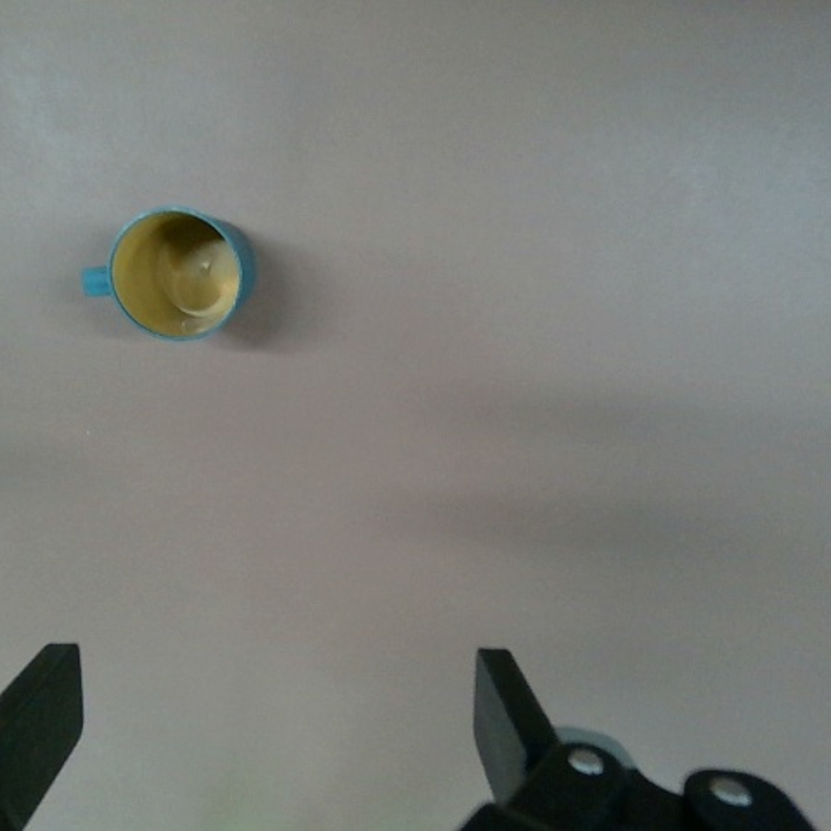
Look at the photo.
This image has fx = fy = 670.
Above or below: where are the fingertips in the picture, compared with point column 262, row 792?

above

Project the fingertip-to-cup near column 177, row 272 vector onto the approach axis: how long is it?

35.9 cm

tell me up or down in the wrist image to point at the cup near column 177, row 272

up

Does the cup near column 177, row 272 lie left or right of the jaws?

left

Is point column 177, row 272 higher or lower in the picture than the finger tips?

higher

